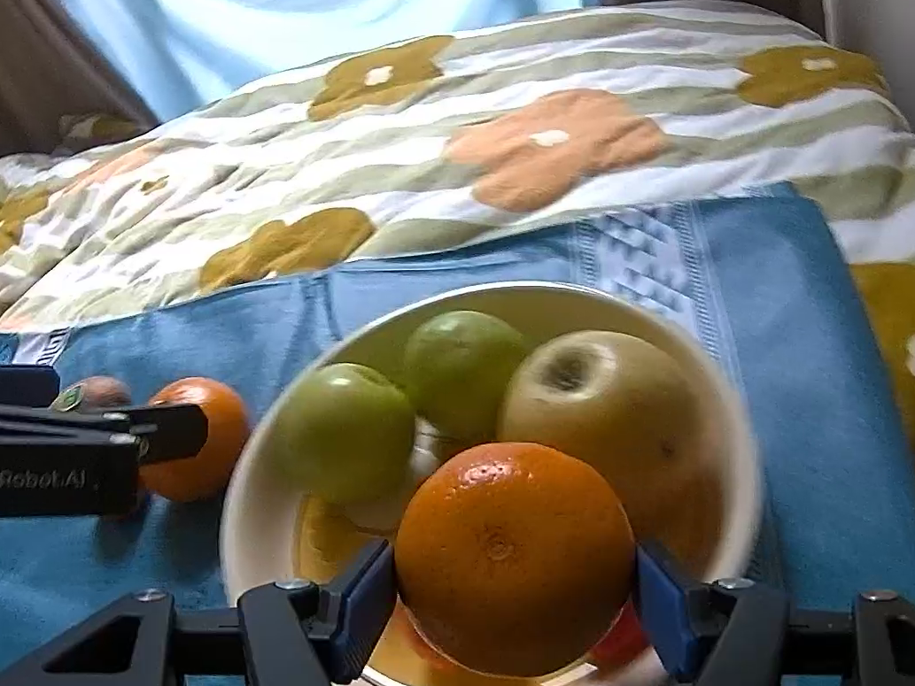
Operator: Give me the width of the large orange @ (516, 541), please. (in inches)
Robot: 2
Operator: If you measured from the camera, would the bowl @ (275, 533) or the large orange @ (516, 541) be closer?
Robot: large orange
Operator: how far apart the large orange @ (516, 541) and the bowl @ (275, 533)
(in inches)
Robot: 7
